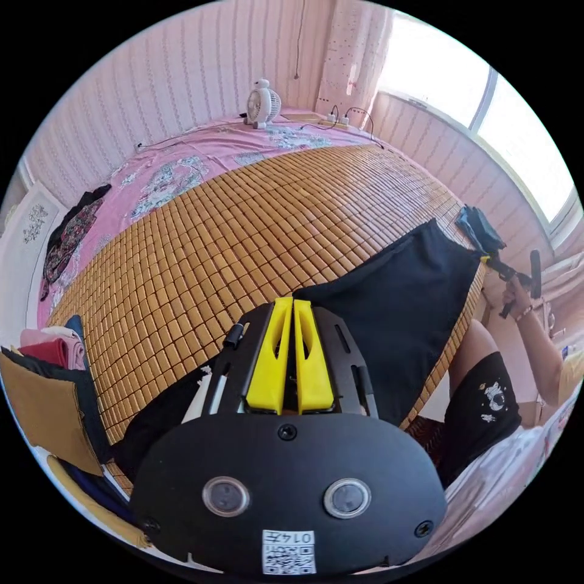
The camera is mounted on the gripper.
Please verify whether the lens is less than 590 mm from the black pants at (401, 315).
Yes.
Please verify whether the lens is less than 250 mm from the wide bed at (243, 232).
No.
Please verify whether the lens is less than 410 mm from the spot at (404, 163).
No.
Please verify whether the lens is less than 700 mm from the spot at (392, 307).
Yes.
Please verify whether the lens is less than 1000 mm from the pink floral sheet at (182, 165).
Yes.
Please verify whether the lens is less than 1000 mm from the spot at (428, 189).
Yes.
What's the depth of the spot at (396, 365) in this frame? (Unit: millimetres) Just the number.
270
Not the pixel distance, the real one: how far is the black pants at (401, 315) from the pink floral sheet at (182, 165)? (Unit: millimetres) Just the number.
958
